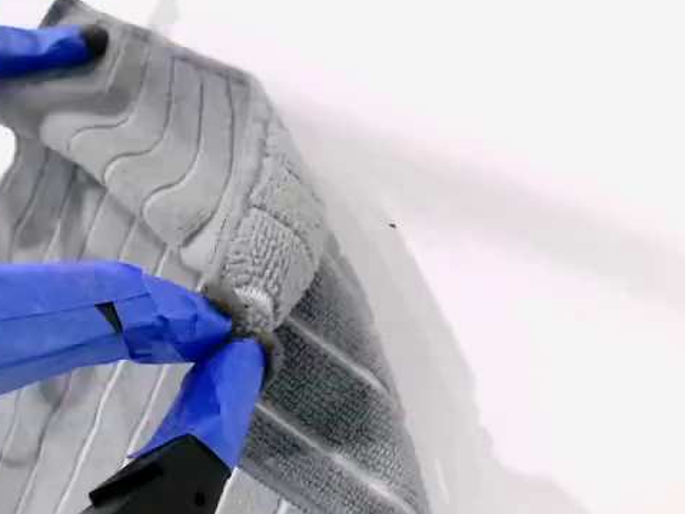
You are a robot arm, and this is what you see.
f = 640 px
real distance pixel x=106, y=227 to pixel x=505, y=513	16 cm
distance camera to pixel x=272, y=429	17 cm
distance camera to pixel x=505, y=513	17 cm
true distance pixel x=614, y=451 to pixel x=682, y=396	2 cm
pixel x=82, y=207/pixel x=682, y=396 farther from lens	pixel x=82, y=207
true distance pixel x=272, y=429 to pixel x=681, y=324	11 cm
